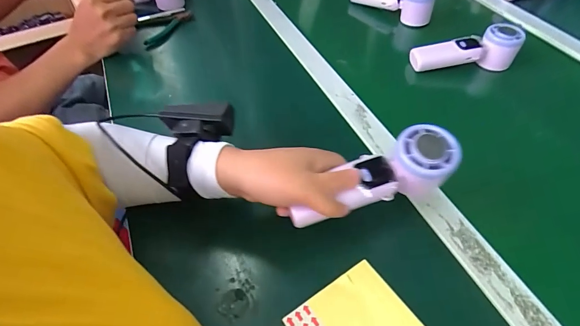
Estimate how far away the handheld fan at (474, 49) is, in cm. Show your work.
Opposite edges: (411, 49), (520, 49)
Actual span ~ 17.6 cm
Span in pixels = 520 - 411 = 109 px
Focal length ~ 340 px
Depth = focal length * actual span / span in pixels = 340 * 17.6 / 109 = 54.9 cm
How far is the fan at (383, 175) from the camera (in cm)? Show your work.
Opposite edges: (292, 222), (457, 140)
Actual span ~ 17.9 cm
Span in pixels = sqrt((457 - 292)**2 + (222 - 140)**2) = 184 px
Depth = focal length * actual span / span in pixels = 340 * 17.9 / 184 = 33.1 cm
